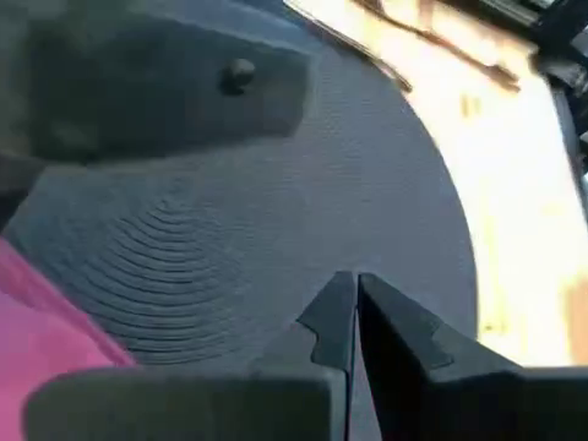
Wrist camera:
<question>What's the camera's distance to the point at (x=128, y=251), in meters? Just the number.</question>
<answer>0.195</answer>
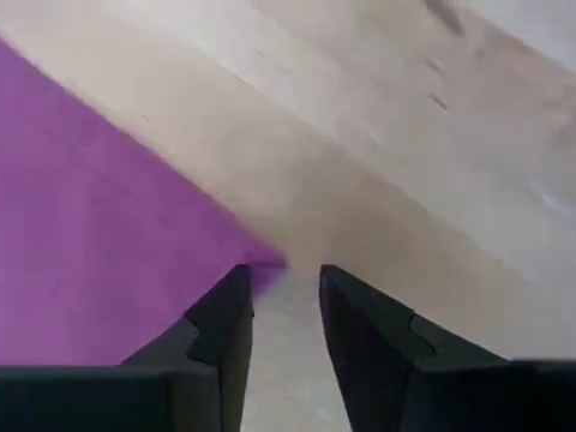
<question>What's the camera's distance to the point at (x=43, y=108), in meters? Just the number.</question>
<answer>0.121</answer>
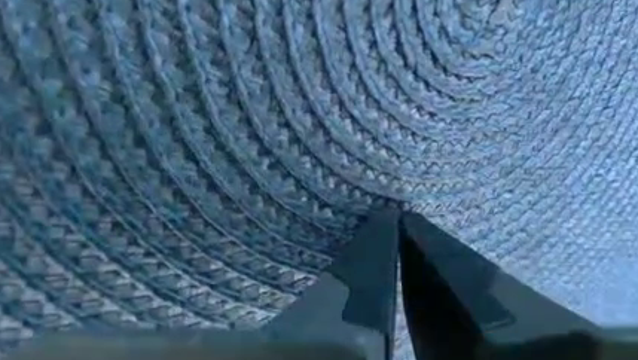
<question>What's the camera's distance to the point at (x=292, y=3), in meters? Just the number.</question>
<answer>0.079</answer>
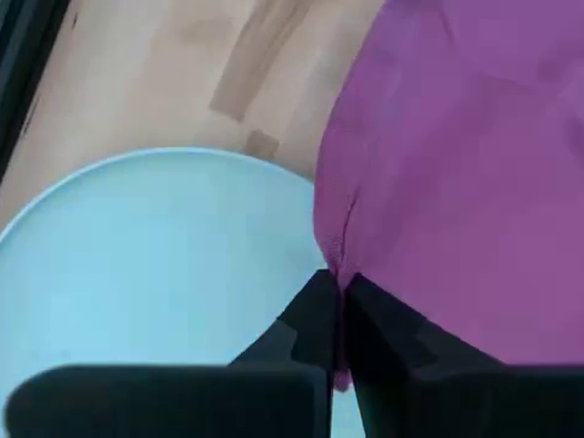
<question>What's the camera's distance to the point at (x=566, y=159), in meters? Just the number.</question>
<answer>0.186</answer>
